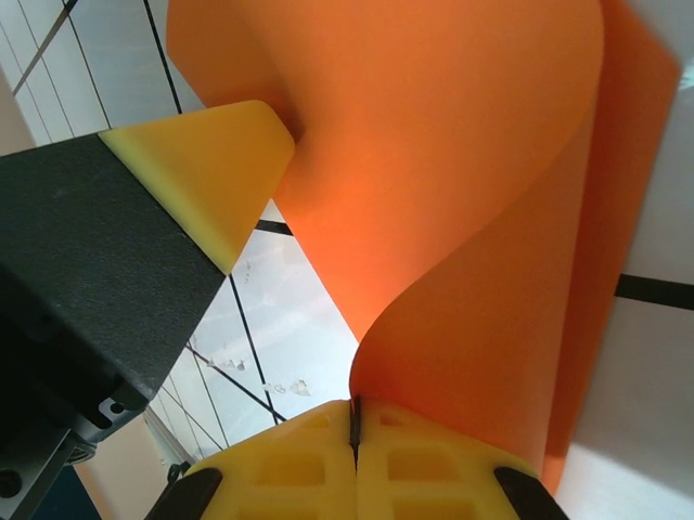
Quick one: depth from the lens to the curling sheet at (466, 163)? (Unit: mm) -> Depth: 78 millimeters.
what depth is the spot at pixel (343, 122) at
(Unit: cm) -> 9.6 centimeters.
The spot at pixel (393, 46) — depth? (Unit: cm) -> It's roughly 7.9 centimeters from the lens.
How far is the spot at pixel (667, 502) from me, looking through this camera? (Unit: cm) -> Looks like 7.4 centimeters.
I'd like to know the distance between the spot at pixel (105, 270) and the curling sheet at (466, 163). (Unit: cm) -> Somewhere around 7.1 centimeters.
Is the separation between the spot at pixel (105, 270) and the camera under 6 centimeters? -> nope
